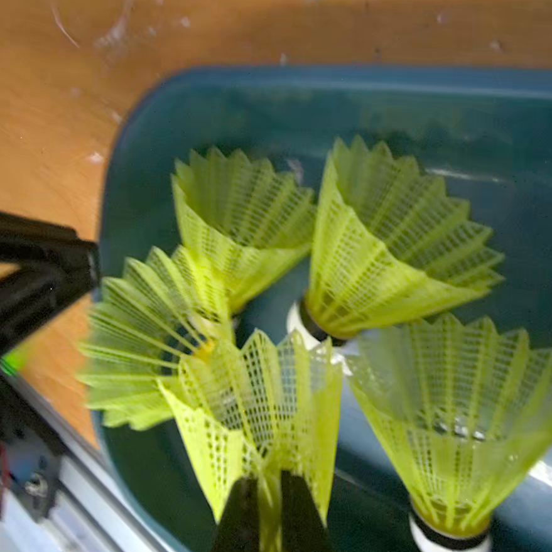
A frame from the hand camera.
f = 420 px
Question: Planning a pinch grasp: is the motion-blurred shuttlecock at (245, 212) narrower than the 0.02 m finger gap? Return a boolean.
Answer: false

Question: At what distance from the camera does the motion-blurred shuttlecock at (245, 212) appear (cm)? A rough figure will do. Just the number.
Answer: 17

